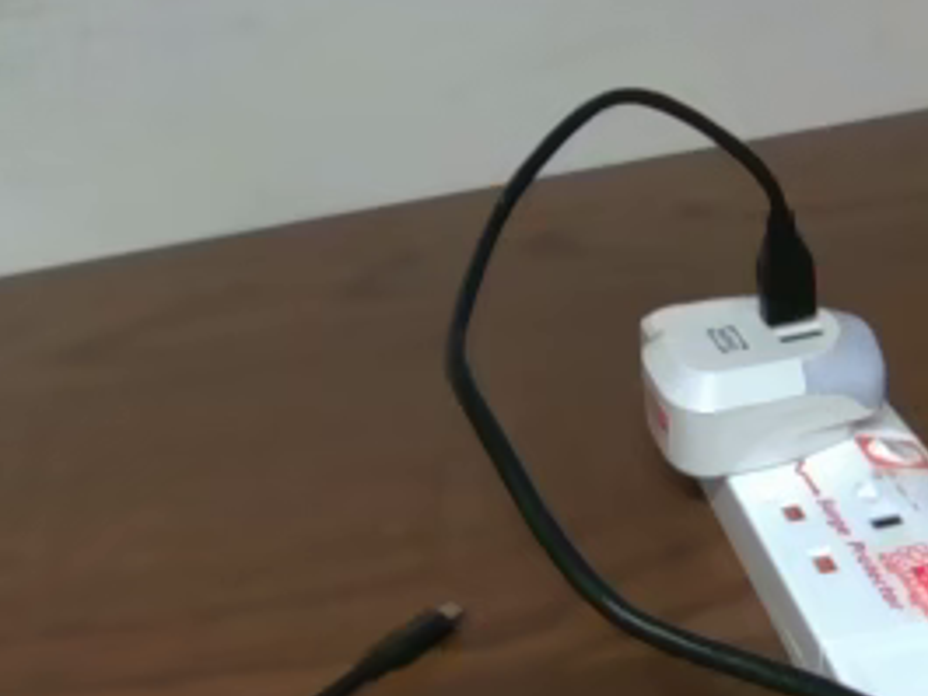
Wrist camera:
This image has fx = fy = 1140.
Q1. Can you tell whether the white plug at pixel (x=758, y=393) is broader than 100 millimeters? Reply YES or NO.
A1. NO

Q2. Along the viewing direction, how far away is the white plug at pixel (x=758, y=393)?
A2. Approximately 33.0 centimeters.

